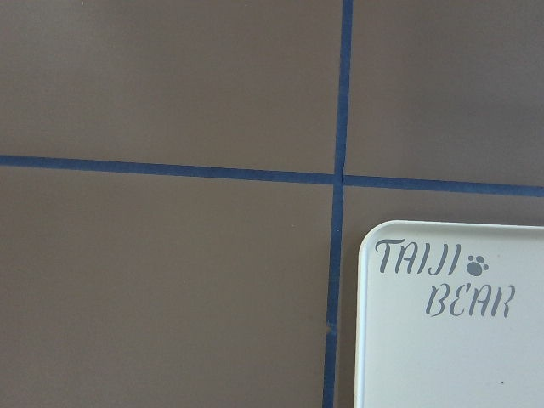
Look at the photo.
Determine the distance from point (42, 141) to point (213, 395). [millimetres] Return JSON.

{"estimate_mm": 281}

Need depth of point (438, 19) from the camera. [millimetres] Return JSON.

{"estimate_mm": 372}

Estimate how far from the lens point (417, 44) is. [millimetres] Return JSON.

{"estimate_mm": 371}

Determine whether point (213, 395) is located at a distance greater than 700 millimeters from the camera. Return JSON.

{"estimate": false}

